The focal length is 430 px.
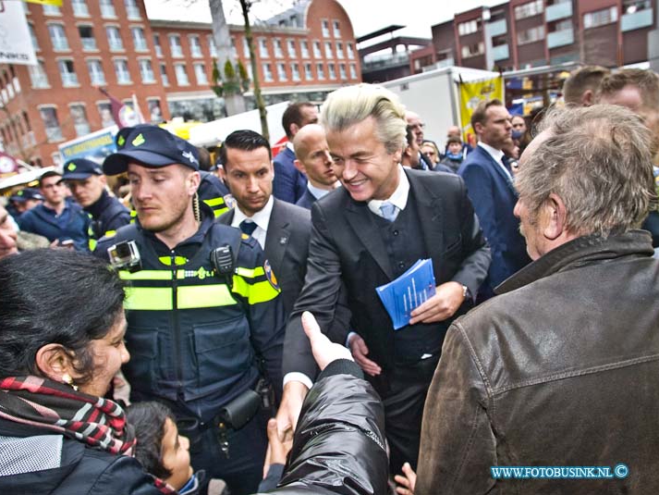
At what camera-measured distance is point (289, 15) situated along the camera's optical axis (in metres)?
45.1

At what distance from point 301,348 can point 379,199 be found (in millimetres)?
828

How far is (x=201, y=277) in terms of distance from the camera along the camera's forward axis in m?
2.16

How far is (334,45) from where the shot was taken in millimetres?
52601

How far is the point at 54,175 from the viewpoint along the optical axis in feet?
19.4

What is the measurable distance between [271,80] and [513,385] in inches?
1962

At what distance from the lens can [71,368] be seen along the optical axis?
1.27m

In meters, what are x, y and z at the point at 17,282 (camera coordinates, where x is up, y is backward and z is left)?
(-0.10, -1.20, 0.86)

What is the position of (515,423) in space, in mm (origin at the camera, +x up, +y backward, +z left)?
(-426, -1021, -451)

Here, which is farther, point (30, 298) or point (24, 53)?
point (24, 53)

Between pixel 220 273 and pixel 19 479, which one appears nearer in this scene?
pixel 19 479

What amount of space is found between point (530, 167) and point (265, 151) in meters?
2.29

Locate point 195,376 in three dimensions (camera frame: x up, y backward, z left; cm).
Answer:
(-63, -211, 65)

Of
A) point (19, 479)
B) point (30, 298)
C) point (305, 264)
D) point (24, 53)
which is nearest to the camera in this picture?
point (19, 479)

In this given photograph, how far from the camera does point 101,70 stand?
30.4 metres

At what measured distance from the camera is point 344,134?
2.05 metres

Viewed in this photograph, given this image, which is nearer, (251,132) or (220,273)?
(220,273)

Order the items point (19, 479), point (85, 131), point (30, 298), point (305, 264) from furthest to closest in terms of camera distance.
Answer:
point (85, 131) → point (305, 264) → point (30, 298) → point (19, 479)

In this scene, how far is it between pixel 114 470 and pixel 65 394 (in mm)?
280

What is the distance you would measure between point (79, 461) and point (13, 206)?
34.0 feet

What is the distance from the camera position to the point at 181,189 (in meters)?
2.36

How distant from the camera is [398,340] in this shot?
86.2 inches

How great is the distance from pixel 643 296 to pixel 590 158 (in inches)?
15.2
